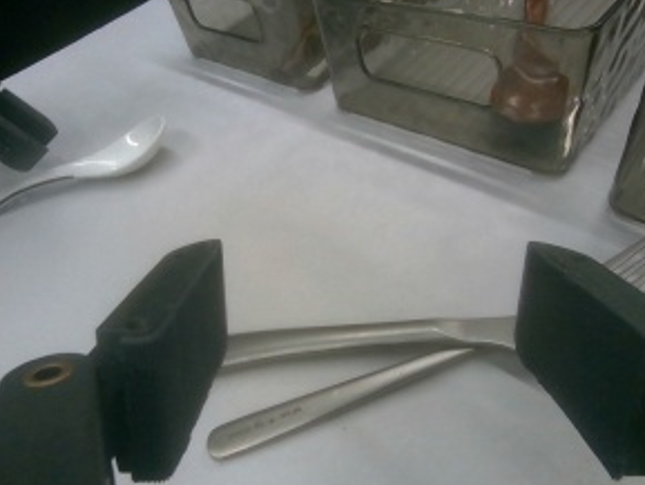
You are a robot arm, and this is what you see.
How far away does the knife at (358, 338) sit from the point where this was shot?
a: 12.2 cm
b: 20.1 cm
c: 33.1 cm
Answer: b
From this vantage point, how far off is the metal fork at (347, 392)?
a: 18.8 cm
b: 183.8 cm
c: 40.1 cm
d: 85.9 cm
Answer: a
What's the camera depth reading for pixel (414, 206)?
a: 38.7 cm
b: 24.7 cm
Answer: b
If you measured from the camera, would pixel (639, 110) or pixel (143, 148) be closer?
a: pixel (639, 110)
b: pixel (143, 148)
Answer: a
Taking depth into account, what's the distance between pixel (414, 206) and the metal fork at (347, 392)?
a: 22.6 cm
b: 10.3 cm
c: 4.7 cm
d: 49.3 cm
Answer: b
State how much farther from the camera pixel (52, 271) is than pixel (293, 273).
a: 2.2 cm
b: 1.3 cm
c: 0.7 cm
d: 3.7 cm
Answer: d
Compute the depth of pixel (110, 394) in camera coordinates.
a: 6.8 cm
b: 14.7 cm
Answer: a
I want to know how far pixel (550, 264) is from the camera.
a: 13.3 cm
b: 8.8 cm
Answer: b
